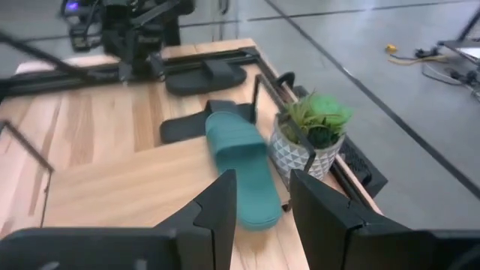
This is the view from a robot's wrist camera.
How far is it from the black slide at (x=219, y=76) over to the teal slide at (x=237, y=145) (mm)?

313

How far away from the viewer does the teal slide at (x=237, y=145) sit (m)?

0.431

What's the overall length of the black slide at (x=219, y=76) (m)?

0.228

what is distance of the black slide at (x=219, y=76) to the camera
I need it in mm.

678

